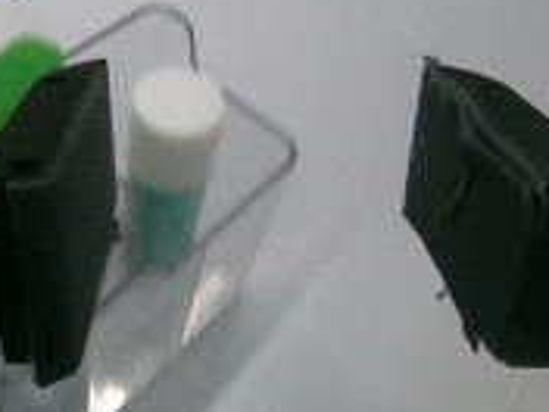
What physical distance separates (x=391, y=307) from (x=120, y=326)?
142 millimetres

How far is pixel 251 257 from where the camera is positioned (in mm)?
231

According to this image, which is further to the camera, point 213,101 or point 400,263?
point 400,263

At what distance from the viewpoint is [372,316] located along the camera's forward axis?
0.27m

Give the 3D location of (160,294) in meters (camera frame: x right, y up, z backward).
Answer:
(-0.029, -0.022, -0.168)

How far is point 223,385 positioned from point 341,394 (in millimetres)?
43

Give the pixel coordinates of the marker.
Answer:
[10,88]

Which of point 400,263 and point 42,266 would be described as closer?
point 42,266

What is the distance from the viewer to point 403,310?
0.27 meters

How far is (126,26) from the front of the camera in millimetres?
188

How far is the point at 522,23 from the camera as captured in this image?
40.2 centimetres

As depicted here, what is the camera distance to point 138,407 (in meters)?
0.23

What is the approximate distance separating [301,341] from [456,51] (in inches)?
7.92

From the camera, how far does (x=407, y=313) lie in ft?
0.90

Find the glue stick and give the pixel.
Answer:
(176, 173)

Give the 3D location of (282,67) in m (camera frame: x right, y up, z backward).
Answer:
(0.003, 0.070, -0.340)

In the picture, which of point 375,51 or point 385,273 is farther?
point 375,51

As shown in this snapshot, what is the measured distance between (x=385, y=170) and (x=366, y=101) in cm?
4.3

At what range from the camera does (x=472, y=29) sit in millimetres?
390

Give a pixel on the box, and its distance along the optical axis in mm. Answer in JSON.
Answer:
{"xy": [244, 173], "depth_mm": 201}
